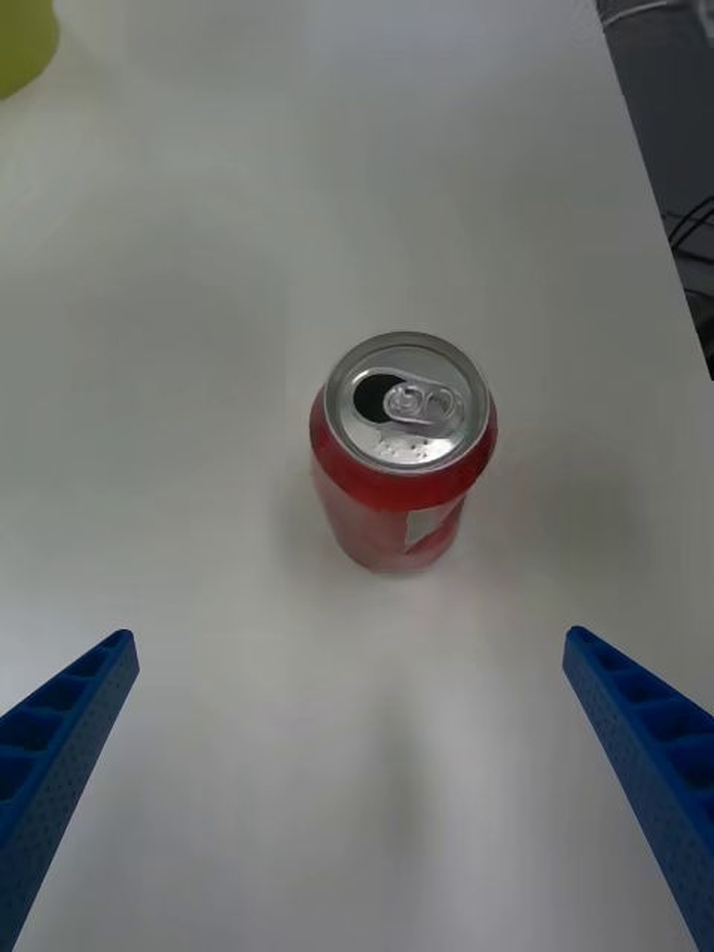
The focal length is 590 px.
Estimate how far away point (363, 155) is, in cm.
40.6
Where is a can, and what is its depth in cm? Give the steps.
Pixel: (397, 448)
Edge pixels: (311, 412), (472, 484)
Apparent span = sqrt((472 - 311)^2 + (484 - 412)^2) = 176 px
Physical span ≈ 6.1 cm
Depth = focal length * physical span / apparent span = 590 * 6.1 / 176 = 20.4 cm
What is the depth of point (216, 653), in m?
0.281
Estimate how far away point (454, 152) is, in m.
0.404
